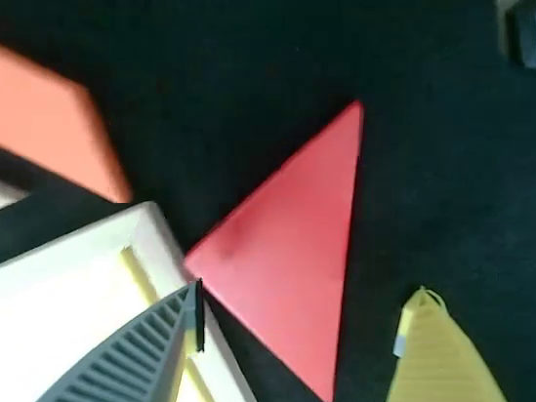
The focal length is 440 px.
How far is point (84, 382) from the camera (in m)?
0.088
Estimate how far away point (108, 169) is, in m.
0.133
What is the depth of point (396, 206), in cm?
13.0
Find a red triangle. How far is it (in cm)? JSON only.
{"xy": [271, 262], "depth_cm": 14.1}
